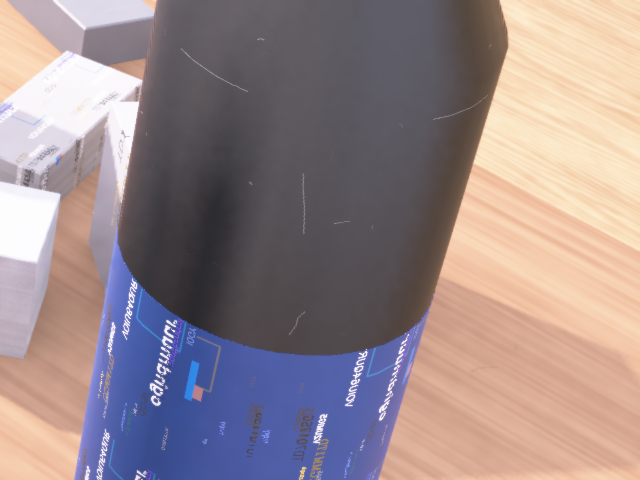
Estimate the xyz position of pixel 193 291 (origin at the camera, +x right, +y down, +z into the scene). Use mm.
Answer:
(-32, 13, 449)

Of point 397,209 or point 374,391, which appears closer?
point 397,209

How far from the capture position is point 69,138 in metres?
0.75

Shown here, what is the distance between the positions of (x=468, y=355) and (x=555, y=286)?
7.3 centimetres

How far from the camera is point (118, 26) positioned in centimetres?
84.6

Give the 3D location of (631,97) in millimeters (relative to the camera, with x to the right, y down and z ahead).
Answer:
(488, -223, 2804)

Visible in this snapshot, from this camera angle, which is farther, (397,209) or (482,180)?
(482,180)

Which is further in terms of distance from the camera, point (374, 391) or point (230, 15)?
point (374, 391)

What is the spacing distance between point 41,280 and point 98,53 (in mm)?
201

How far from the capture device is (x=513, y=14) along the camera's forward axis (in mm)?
2958

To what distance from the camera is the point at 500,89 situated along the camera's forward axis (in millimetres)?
2738

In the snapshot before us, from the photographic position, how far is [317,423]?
1.538ft

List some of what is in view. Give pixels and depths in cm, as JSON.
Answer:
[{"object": "box", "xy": [60, 123], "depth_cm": 75.5}]

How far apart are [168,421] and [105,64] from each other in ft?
1.34

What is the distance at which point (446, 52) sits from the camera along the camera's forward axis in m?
0.42

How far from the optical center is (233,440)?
46.9cm

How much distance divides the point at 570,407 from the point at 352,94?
0.33 metres

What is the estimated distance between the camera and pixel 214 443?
47.1 cm
